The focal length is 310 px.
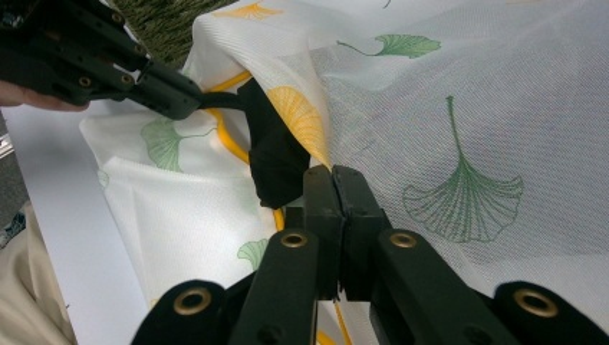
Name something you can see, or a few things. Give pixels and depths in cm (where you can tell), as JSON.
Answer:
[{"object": "sheer fabric", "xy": [460, 108]}, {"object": "black cloth", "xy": [273, 157], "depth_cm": 17.4}]

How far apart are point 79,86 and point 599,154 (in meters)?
0.32

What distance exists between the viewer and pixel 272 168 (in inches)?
6.88

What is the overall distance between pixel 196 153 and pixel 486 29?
0.26 metres

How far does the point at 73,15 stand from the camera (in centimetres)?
17.9

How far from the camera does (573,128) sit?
0.696 ft

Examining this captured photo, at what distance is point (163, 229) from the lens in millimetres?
214

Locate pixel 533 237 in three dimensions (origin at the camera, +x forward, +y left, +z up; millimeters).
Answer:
(190, -141, -40)

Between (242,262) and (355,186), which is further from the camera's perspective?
(242,262)

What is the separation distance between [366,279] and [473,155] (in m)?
0.17

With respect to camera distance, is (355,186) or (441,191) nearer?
(355,186)

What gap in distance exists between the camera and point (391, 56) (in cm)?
25.2

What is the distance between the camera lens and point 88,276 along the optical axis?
0.21 meters

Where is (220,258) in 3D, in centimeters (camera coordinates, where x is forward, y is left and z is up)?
(20.2, 5.4, -5.5)

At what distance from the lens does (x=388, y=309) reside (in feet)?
0.23

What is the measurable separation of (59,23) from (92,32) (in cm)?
1.6

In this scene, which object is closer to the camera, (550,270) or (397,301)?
(397,301)

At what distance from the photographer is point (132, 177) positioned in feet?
0.76
